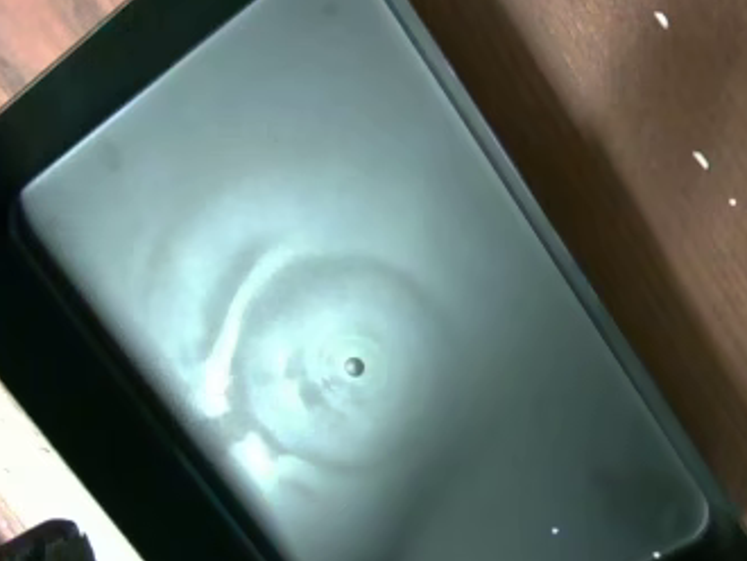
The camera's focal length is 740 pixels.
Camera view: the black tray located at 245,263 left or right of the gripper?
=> left
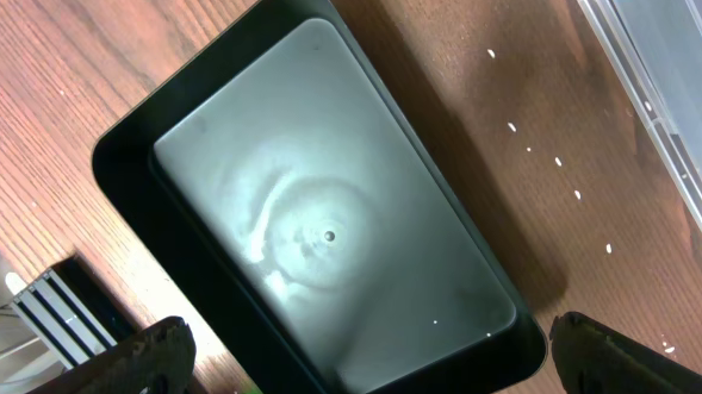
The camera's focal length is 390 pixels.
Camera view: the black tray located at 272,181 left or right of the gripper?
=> left
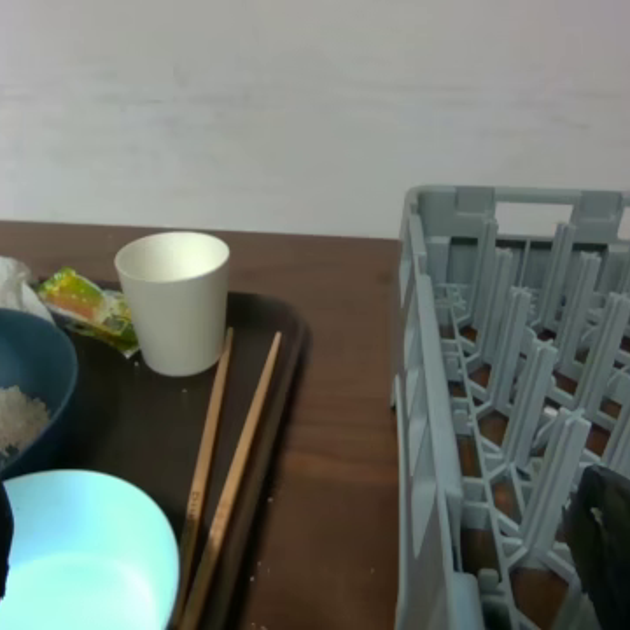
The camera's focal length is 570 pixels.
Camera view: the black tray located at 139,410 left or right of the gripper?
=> left
